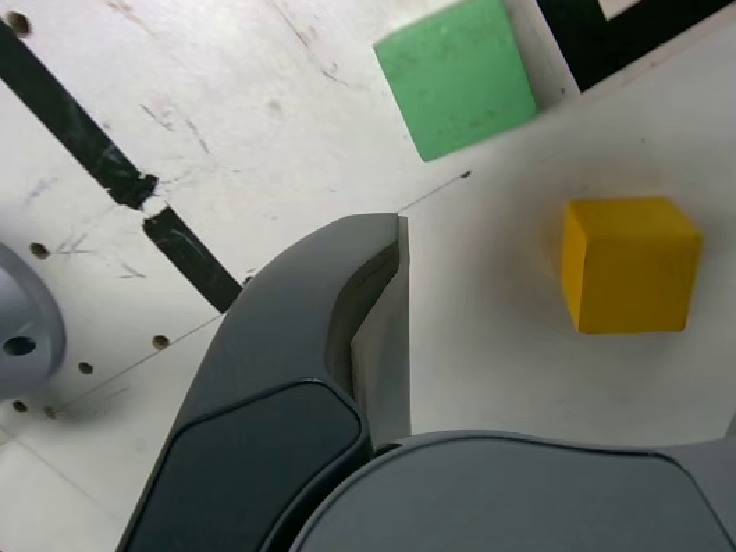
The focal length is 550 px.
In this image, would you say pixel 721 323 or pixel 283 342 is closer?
pixel 283 342

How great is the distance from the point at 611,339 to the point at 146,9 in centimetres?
24.2

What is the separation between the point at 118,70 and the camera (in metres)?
0.22

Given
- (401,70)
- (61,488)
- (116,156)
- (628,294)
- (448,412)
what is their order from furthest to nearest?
(61,488) > (448,412) > (116,156) > (628,294) > (401,70)

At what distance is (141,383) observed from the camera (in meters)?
0.30

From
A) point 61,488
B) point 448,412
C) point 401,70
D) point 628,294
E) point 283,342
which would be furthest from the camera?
point 61,488

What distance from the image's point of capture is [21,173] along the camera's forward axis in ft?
0.82

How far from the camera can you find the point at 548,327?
0.25 m

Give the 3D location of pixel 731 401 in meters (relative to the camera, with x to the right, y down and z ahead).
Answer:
(0.180, 0.062, 0.259)

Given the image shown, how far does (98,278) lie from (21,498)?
0.20 metres

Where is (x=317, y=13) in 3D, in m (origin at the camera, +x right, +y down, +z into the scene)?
(-0.018, -0.097, 0.203)

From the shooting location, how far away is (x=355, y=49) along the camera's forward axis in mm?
207

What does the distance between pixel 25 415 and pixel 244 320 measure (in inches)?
12.11

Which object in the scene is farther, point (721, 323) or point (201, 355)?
point (201, 355)

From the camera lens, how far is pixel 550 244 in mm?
234

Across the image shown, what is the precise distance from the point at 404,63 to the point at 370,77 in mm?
43

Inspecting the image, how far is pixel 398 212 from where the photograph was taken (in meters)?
0.24

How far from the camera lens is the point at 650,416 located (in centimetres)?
27.0

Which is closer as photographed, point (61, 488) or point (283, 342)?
point (283, 342)

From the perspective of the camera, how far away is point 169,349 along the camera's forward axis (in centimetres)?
28.7

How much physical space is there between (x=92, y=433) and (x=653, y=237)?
317mm

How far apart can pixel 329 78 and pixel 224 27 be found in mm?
43

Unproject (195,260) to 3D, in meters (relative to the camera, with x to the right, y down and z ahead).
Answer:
(-0.081, -0.007, 0.260)
